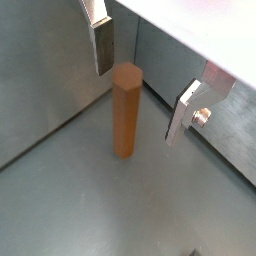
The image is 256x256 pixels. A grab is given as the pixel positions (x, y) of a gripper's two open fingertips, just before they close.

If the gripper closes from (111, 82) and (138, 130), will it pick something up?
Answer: Yes

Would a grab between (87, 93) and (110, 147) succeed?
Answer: No

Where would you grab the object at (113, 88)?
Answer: [[103, 101], [148, 106]]

